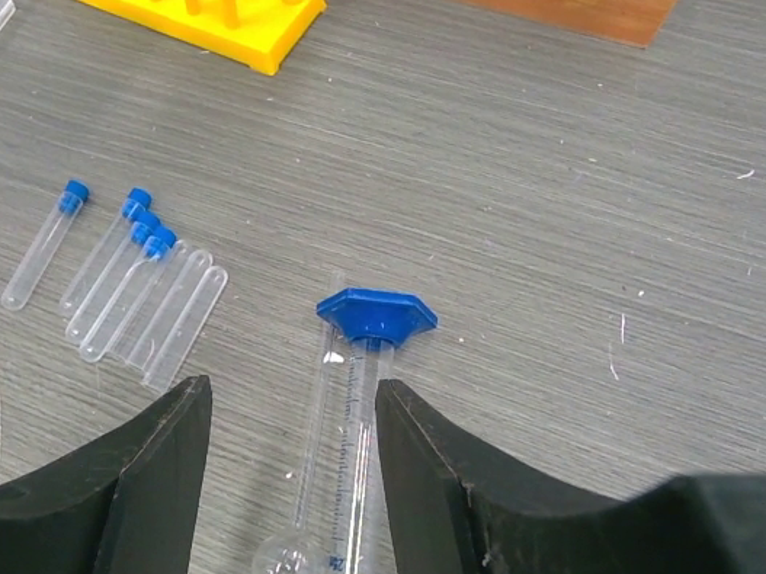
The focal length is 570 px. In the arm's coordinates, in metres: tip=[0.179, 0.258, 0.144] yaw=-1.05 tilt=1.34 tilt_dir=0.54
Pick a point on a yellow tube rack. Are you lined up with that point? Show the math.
Yellow tube rack: pixel (247, 15)
Going straight down, the gripper lands at: (311, 487)
Error right in the picture ≈ -0.040 m
Error up in the picture ≈ 0.308 m
Picture right, in the arm's axes = (cos(yaw), sin(yaw)) = (cos(-1.05), sin(-1.05)) = (0.498, -0.867)
Picture up, in the arm's axes = (-sin(yaw), cos(yaw)) = (0.867, 0.498)
Move = error right × picture right + error up × picture up = -0.040 × (0.498, -0.867) + 0.308 × (0.867, 0.498) = (0.247, 0.188) m
New position = tip + move = (0.179, 0.258) + (0.247, 0.188) = (0.426, 0.446) m
Distance to move = √(0.247² + 0.188²) = 0.310 m
Lined up (within 0.02 m)? 0.310 ≥ 0.02, so no
